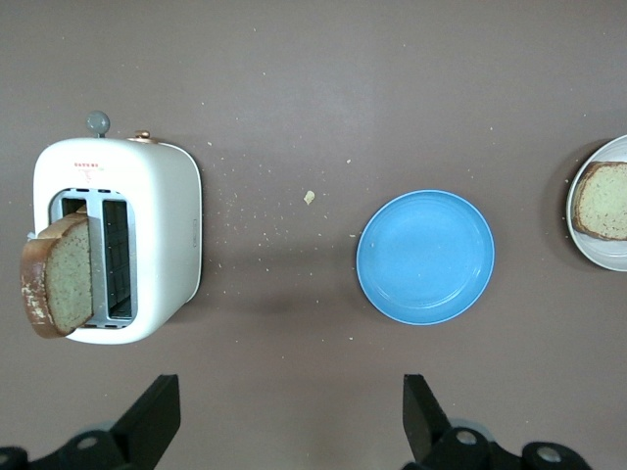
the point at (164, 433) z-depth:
13.5 cm
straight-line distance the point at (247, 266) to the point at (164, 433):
43.3 cm
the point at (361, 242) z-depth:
54.0 cm
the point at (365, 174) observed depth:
54.2 cm
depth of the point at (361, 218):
55.4 cm
